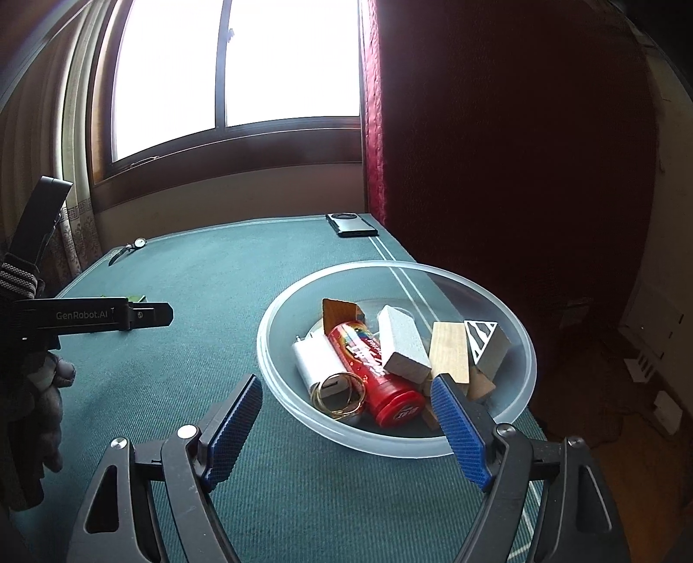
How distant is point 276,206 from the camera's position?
29.58 inches

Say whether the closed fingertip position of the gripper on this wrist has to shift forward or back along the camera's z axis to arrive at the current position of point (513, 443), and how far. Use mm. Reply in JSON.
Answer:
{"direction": "back", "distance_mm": 67}

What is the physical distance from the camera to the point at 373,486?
0.436 feet

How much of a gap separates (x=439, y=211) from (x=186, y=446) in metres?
0.62

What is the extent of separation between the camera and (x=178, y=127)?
2.110ft

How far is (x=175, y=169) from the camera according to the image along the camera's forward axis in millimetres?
639

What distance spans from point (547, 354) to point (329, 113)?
1293 mm

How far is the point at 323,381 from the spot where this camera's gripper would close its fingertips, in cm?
4.0

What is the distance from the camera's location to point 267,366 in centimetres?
16.8

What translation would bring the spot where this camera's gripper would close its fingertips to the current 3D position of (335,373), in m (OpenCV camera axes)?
(-0.010, 0.010, 0.051)

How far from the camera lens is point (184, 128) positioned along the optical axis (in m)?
0.65

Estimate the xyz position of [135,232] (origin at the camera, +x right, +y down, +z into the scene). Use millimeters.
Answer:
(-752, -258, 700)

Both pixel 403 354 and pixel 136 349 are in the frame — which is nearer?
pixel 403 354

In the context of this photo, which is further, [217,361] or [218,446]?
[217,361]

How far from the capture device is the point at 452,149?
1.625 ft

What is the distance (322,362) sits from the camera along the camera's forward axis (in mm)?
190

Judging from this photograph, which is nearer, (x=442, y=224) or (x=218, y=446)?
(x=218, y=446)

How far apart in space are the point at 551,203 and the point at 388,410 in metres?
0.82

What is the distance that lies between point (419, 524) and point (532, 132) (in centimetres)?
83.8

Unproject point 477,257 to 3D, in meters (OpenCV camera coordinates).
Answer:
(0.340, -0.128, 0.638)

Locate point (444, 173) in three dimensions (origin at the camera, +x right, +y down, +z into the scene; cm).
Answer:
(21.7, -29.8, 52.3)

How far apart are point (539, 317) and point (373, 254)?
30.36 inches

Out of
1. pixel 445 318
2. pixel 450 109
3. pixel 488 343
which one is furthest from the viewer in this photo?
pixel 450 109

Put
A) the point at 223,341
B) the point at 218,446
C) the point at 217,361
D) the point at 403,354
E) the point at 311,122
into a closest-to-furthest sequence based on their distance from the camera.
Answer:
the point at 218,446 → the point at 403,354 → the point at 217,361 → the point at 223,341 → the point at 311,122

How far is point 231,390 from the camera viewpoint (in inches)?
7.52

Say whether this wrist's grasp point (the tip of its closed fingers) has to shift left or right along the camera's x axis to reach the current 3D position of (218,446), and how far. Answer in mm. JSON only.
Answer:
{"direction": "left", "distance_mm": 41}

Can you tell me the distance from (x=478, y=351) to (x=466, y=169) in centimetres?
51.3
